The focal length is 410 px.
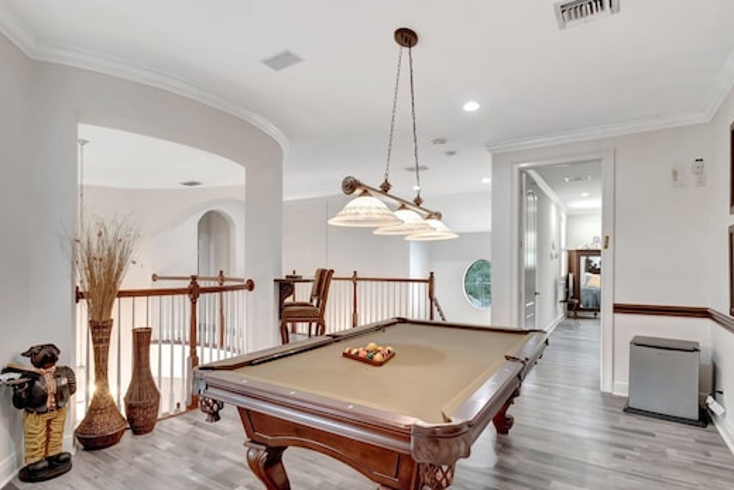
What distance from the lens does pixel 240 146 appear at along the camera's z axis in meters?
3.80

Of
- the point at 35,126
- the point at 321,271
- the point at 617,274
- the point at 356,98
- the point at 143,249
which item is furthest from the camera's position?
the point at 143,249

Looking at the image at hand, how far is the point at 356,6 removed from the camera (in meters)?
2.28

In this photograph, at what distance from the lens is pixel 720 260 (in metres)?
3.58

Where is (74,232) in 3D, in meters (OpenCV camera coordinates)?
(-2.00, -0.09, 2.61)

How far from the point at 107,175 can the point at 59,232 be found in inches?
169

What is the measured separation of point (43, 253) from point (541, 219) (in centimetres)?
643

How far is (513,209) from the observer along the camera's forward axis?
4697 mm

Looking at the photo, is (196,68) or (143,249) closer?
(196,68)

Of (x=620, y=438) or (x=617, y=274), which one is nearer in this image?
(x=620, y=438)

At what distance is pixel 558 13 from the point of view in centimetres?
242

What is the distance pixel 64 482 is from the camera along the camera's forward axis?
84.8 inches

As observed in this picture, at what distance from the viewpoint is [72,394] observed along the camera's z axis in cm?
246

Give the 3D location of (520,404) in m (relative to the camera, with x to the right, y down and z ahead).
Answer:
(1.37, 1.46, 3.74)

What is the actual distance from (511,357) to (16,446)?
2963 mm

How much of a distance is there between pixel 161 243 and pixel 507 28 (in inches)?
307

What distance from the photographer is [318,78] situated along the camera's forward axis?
10.3 ft

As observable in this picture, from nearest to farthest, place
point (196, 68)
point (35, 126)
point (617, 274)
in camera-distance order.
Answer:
point (35, 126), point (196, 68), point (617, 274)

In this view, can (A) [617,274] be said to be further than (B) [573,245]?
No

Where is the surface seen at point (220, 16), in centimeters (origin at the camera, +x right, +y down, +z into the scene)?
(-84, -130, 233)

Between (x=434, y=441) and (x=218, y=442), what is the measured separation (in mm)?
2185

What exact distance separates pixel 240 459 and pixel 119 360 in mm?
1343

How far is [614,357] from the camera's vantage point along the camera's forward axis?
13.7 feet
